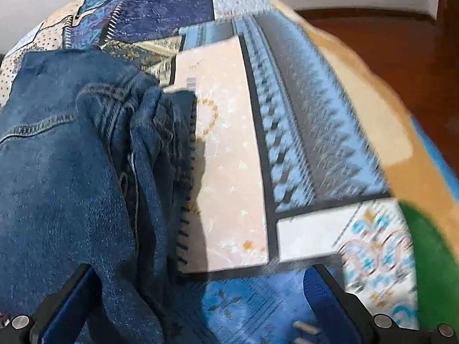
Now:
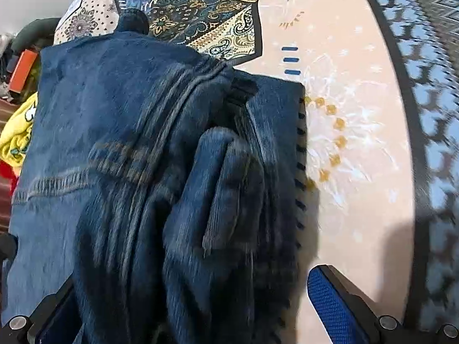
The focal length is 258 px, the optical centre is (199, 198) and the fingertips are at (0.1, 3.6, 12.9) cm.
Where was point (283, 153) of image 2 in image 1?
[183, 118]
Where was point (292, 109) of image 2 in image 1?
[189, 102]
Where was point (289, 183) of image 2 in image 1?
[186, 132]
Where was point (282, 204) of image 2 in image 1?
[182, 139]
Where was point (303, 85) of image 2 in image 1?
[196, 95]
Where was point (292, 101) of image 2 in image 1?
[190, 99]
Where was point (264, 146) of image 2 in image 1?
[174, 112]
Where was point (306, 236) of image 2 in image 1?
[197, 160]
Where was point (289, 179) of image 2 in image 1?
[186, 131]
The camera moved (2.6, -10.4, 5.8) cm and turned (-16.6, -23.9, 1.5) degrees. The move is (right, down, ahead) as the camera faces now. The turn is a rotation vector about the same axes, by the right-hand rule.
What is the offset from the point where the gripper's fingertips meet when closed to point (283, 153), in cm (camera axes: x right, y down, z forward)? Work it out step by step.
Same point in image 1: (183, 118)
Lens distortion: small
Without the rotation = (183, 118) rotated by (16.6, 23.9, -1.5) degrees = (298, 14)
Parallax in y = 14 - 153 = -139 px
Pixels from centre = 14 - 198 = -184 px
Depth = (focal length · move down - pixels from centre · move ahead) / parallax = (258 · (-10.4) - (-184) · 5.8) / (-139) = (-2683.2 - (-1067.2)) / (-139) = -1616 / (-139) = 11.6 cm
Right of the camera ≈ 4.0 cm
Down from the camera ≈ -2.1 cm
From the fingertips = (right, down, depth) - fingertips = (4.0, -2.1, 11.6) - (0.1, 3.6, 12.9) = (3.9, -5.7, -1.3) cm
Between the fingers? no
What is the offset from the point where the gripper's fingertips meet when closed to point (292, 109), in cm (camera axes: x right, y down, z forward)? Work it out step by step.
Same point in image 1: (189, 102)
Lens distortion: large, but it has little effect on this depth
Without the rotation = (189, 102) rotated by (16.6, 23.9, -1.5) degrees = (307, -12)
Parallax in y = -12 - 109 = -121 px
Pixels from centre = -12 - 198 = -210 px
Depth = (focal length · move down - pixels from centre · move ahead) / parallax = (258 · (-10.4) - (-210) · 5.8) / (-121) = (-2683.2 - (-1218)) / (-121) = -1465.2 / (-121) = 12.1 cm
Right of the camera ≈ 4.8 cm
Down from the camera ≈ -4.6 cm
From the fingertips = (right, down, depth) - fingertips = (4.8, -4.6, 12.1) - (0.1, 3.6, 12.9) = (4.7, -8.2, -0.8) cm
Between the fingers? no
